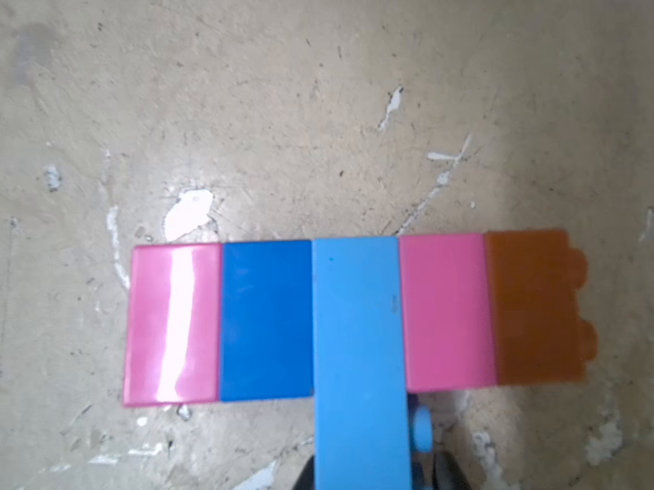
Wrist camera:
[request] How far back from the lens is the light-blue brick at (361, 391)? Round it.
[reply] 0.08 m
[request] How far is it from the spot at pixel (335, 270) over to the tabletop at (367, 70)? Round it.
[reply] 0.08 m
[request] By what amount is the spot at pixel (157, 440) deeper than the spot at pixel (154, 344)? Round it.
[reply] 0.03 m
